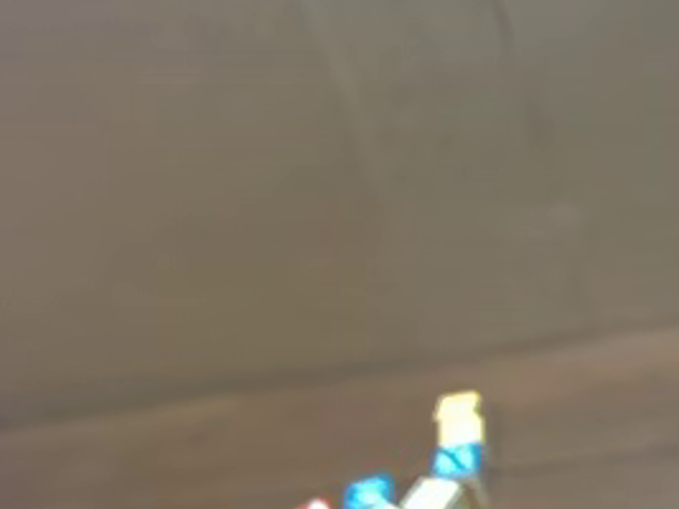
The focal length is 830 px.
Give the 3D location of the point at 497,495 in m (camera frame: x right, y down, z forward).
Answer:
(0.108, 0.165, 0.546)

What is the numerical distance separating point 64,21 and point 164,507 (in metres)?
0.42

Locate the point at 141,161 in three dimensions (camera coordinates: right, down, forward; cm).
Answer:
(-17.4, -8.2, 79.5)

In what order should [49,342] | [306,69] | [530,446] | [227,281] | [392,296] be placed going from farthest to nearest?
[49,342] > [227,281] > [392,296] > [306,69] > [530,446]

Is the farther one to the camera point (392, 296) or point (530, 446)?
point (392, 296)

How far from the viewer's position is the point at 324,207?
0.74 m

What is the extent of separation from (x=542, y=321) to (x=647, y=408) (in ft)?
0.50

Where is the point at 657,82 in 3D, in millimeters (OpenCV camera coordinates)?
(227, -123, 571)

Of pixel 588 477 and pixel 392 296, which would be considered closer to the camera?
pixel 588 477

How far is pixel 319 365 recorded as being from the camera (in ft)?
2.70

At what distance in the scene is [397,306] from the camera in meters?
0.75

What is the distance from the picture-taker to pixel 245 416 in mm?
817

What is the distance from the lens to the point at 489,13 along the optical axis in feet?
1.97

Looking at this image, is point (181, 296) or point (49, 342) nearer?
point (181, 296)

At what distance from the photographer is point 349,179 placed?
711 millimetres

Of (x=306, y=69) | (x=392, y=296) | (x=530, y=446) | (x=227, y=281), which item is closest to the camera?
(x=530, y=446)

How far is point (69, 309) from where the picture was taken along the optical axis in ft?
3.06

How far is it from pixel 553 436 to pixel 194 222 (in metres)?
0.40

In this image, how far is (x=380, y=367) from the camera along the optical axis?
792 mm

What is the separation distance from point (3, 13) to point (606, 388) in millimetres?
597

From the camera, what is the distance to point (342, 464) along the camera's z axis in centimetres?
66.5

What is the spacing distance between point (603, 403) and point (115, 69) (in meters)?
0.50

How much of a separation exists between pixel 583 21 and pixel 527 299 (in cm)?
23.3
